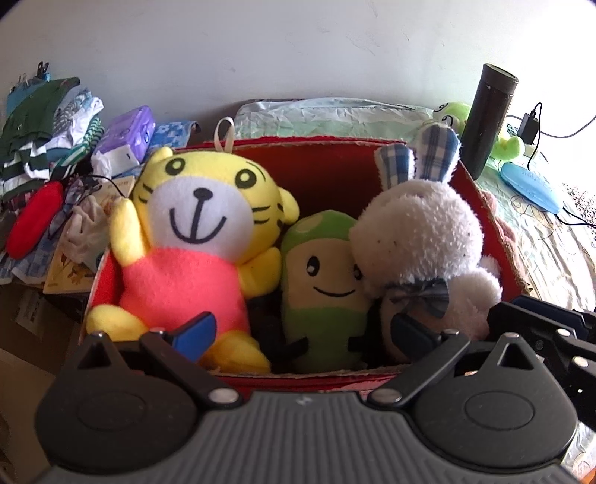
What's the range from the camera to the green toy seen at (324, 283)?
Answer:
18.5 centimeters.
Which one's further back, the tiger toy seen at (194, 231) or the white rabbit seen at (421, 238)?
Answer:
The tiger toy.
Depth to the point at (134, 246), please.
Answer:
16.1 centimeters.
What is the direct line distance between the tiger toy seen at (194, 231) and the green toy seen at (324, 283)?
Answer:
9.2 centimeters.
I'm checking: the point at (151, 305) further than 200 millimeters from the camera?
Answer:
Nope.
